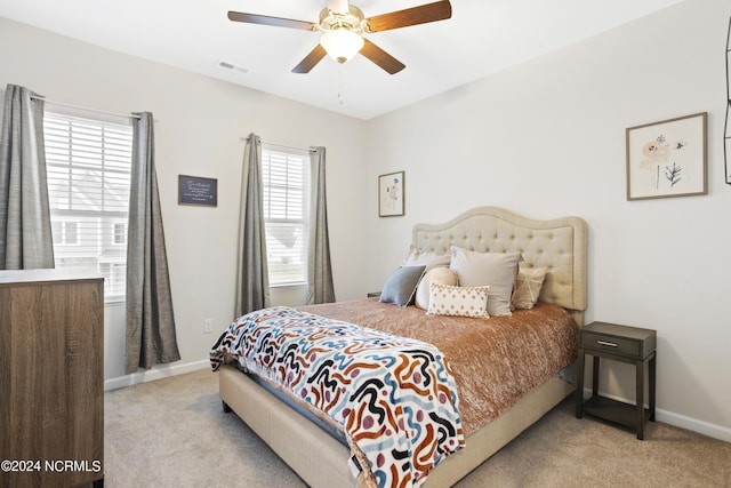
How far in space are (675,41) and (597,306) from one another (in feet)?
6.07

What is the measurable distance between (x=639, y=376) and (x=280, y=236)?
326 cm

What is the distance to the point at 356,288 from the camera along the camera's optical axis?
4605 millimetres

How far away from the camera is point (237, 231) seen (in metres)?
3.64

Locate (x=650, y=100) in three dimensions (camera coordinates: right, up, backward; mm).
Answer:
(1942, 981, -2486)

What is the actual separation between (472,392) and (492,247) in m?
1.79

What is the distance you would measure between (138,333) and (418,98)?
138 inches

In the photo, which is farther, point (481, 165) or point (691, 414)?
point (481, 165)

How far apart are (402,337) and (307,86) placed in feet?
9.07

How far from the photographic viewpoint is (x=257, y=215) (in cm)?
363

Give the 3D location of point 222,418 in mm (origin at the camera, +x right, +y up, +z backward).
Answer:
(-964, -1175, -2453)

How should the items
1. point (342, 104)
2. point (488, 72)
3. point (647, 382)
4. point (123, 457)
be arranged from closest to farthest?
point (123, 457), point (647, 382), point (488, 72), point (342, 104)

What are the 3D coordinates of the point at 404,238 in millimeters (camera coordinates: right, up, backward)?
(455, 66, -4215)

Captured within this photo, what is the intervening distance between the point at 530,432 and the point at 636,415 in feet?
2.08

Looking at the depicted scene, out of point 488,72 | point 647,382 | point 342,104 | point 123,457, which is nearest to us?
point 123,457

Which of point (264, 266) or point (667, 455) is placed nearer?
point (667, 455)

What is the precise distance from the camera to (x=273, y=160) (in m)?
3.91

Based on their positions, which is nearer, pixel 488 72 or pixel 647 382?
pixel 647 382

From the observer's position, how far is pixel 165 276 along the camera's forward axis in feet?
10.2

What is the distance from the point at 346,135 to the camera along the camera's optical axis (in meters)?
4.53

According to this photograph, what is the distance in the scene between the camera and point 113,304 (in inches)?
117

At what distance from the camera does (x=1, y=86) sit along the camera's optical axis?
2543mm

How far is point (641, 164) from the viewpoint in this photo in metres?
2.52
